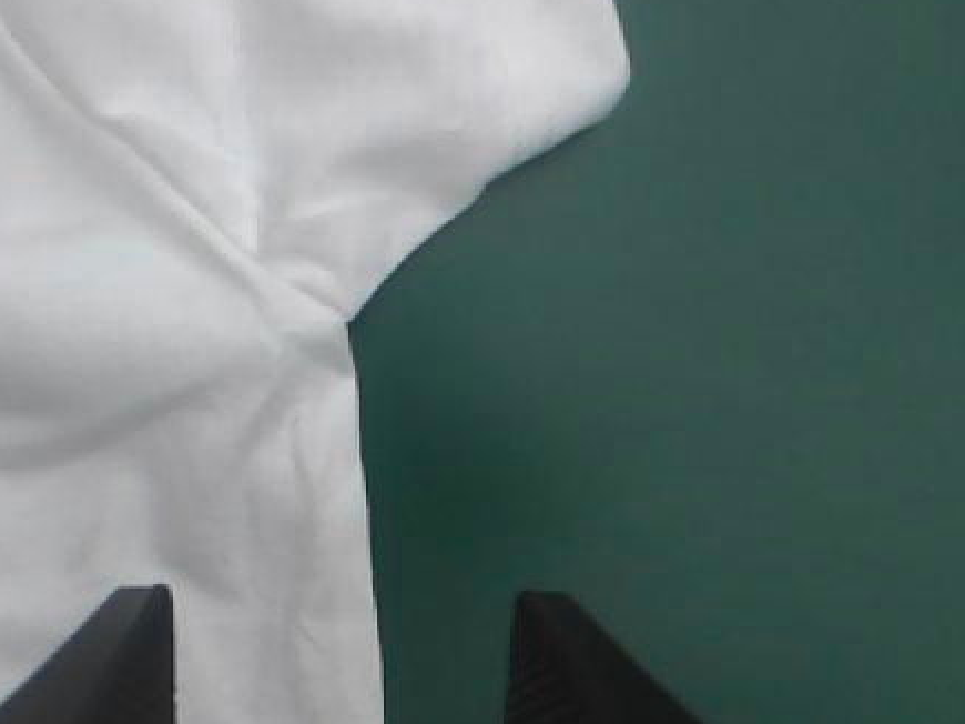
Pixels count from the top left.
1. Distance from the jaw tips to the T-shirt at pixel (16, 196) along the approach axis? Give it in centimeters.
10.2
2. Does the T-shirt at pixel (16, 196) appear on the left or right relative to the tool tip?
left
